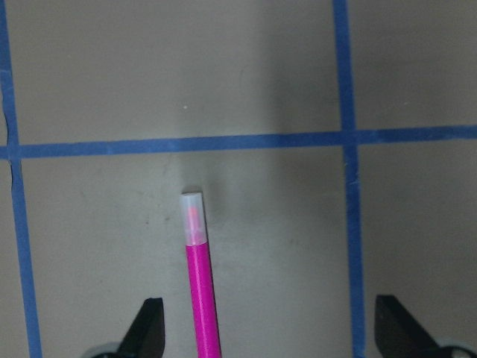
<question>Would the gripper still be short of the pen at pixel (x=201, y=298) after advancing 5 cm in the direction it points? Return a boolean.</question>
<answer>True</answer>
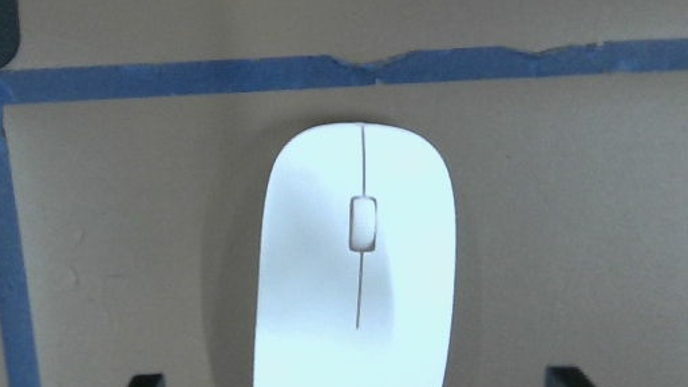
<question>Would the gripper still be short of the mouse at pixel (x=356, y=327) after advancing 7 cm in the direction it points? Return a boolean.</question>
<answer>False</answer>
